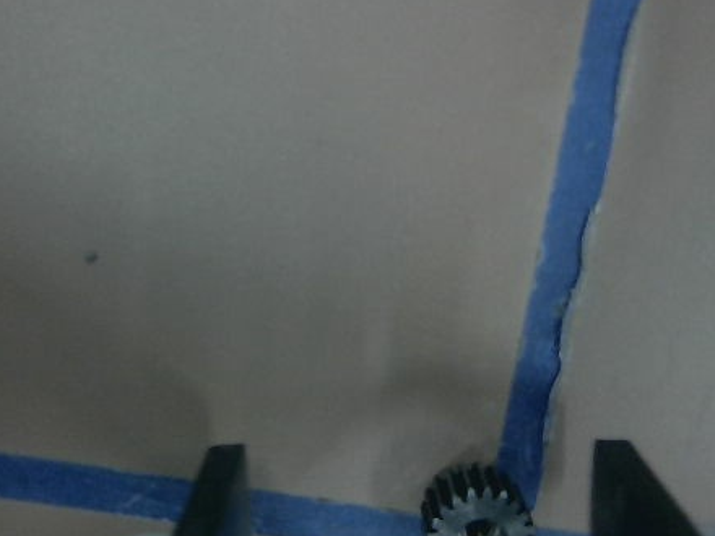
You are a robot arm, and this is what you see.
[request] The small dark toothed bearing gear at (478, 527): lateral and vertical shift needed to align the TCP?
[reply] Right 1.2 cm and down 0.6 cm
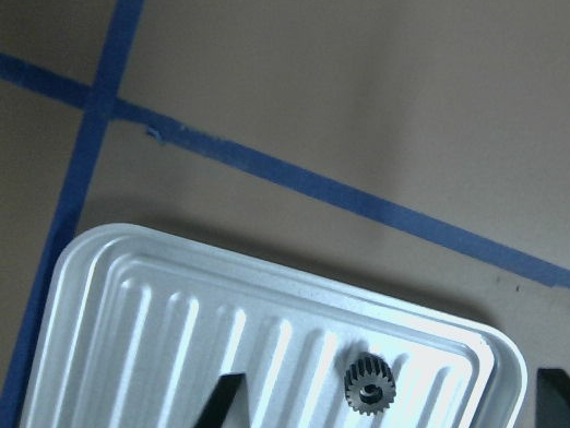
[request] The small dark toothed bearing gear at (369, 385): lateral and vertical shift needed to align the TCP?
A: left 0.4 cm and down 2.7 cm B: left 0.4 cm and up 2.7 cm
[reply] A
